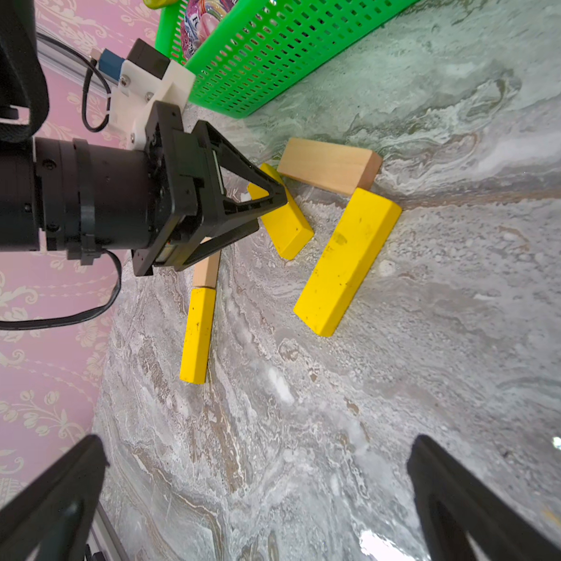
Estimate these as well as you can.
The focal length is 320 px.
Operator: The green basket located at (272,39) closer than 0.1 m to the fingertips? True or false?
Robot: false
Operator: The slanted yellow block located at (194,359) closer than 0.4 m to the fingertips? True or false?
Robot: true
Operator: The plain tan wooden block located at (338,168) closer than 0.13 m to the fingertips? True or false?
Robot: false
Operator: The end yellow block located at (369,217) closer than 0.067 m to the fingertips? True or false?
Robot: false
